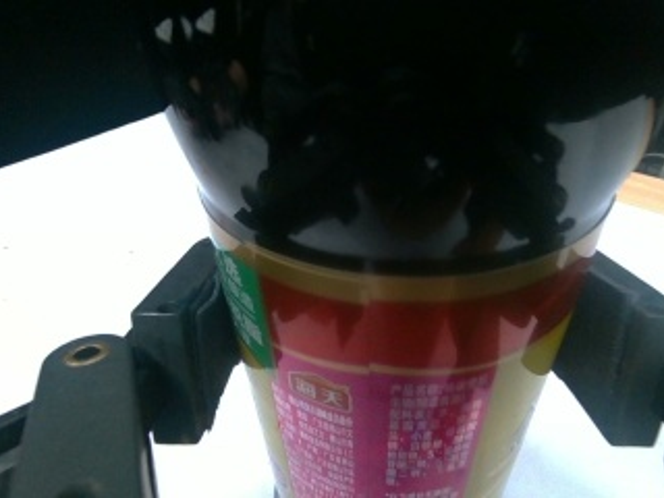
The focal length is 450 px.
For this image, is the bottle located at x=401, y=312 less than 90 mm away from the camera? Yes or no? yes
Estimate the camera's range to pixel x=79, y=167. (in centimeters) 36.0 cm
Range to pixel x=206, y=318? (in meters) 0.072 m
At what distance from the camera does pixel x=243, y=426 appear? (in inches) 6.9 in
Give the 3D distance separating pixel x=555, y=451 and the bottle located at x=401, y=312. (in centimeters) 15.0 cm
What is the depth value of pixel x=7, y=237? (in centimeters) 28.4 cm
